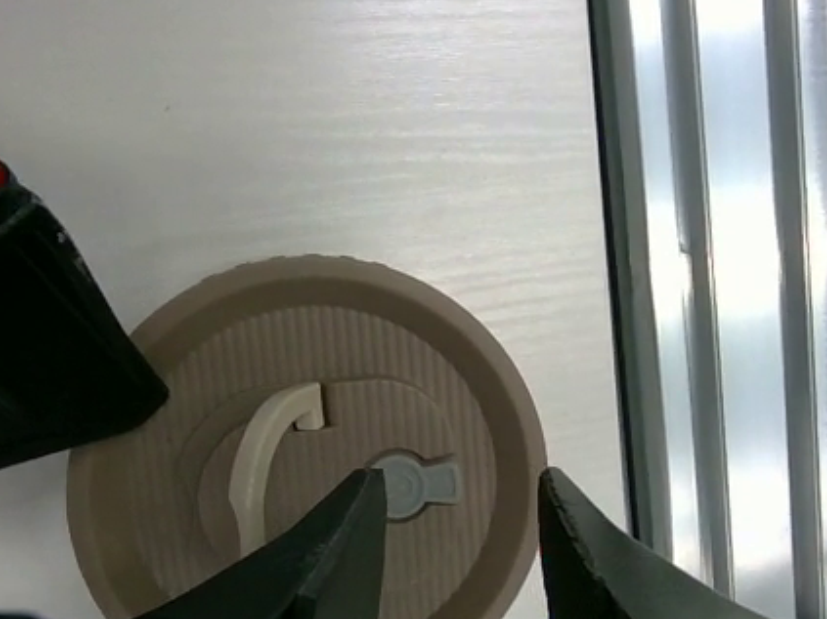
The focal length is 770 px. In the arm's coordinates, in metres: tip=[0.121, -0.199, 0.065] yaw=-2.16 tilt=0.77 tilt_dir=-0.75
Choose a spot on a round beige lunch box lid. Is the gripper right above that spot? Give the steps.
Round beige lunch box lid: at (417, 385)
Where the gripper would land: (433, 451)
Offset right in the picture ≈ -0.003 m
Offset up in the picture ≈ 0.016 m
Picture right, in the arm's axes = (cos(yaw), sin(yaw)) = (cos(-2.16), sin(-2.16)) = (-0.556, -0.831)
Picture up, in the arm's axes = (-sin(yaw), cos(yaw)) = (0.831, -0.556)
Move = offset right * picture right + offset up * picture up = -0.003 * (-0.556, -0.831) + 0.016 * (0.831, -0.556) = (0.015, -0.006) m
New position = tip + move = (0.121, -0.199) + (0.015, -0.006) = (0.136, -0.205) m
Distance to move = sqrt(0.015^2 + (-0.006)^2) = 0.016 m
Lined up (within 0.02 m)? 0.016 < 0.02, so yes
